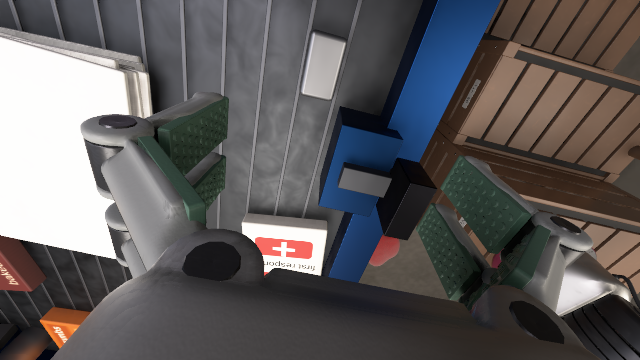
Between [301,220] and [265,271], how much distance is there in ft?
0.603

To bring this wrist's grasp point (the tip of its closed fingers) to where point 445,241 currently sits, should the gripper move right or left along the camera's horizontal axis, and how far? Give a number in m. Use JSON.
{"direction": "right", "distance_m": 0.052}

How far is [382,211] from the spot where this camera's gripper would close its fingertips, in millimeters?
297

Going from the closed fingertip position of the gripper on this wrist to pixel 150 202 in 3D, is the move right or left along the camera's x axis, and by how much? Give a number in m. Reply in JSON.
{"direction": "left", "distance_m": 0.043}

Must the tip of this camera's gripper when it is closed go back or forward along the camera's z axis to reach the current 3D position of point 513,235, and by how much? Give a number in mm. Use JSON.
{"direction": "back", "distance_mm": 42}

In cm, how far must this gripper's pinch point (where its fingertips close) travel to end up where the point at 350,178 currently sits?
27.1

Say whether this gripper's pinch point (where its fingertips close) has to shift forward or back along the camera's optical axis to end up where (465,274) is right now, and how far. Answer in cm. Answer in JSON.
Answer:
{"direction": "back", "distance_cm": 2.8}

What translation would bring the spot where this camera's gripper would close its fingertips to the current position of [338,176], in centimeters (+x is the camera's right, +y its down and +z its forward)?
(2.4, -0.2, 29.0)

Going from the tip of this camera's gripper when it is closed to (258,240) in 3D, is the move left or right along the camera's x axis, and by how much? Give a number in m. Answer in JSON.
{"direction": "left", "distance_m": 0.156}

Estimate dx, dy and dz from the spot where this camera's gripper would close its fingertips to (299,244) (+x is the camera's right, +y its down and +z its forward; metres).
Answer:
(-0.057, 0.160, 0.463)

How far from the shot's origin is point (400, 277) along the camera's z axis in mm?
1894

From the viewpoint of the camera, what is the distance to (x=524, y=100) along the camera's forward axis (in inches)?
23.78

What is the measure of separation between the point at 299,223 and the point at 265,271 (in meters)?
0.181

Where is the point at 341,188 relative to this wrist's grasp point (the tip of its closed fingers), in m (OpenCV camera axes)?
(0.030, 0.019, 0.302)

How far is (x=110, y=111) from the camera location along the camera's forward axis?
0.409 metres

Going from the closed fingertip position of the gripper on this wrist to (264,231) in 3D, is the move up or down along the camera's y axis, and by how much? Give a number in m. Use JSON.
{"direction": "down", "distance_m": 0.125}

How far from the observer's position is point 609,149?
66.0cm

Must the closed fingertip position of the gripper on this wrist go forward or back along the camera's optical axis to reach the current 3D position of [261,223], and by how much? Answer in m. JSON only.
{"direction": "forward", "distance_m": 0.439}

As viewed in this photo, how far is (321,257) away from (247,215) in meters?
0.209

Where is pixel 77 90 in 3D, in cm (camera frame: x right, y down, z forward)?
(-38.8, -14.3, 39.3)
